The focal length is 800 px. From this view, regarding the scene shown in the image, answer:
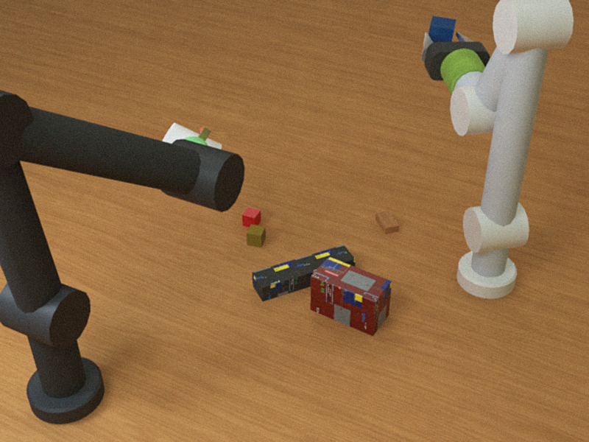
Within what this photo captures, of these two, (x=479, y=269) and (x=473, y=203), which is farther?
(x=473, y=203)

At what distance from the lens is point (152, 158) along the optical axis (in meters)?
1.078

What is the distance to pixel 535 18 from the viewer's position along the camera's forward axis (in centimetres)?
113.6

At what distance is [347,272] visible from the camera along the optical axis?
137.6 cm

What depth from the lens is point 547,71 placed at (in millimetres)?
2143

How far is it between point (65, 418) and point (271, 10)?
1605mm

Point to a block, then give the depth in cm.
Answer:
(442,29), 149.5 cm

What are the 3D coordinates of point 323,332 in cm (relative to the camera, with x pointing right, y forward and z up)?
(5.0, 137.6, -19.2)

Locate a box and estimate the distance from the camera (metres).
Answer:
[350, 295], 1.343 metres

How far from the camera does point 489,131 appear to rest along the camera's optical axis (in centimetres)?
131.5

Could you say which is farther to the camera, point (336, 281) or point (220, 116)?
point (220, 116)

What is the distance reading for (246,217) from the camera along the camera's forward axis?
5.242ft

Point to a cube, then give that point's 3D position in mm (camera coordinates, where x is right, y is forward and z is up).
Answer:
(255, 236), at (-75, 1545, -29)

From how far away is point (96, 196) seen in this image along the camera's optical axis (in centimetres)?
169.9

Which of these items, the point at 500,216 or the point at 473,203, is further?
the point at 473,203

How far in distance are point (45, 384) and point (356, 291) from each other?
1.689ft

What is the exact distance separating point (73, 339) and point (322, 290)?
1.417 ft

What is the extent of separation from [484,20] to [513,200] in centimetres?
123.6

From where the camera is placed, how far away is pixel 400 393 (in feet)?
4.166

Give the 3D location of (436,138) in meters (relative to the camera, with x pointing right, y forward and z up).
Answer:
(0.334, 1.876, 0.193)
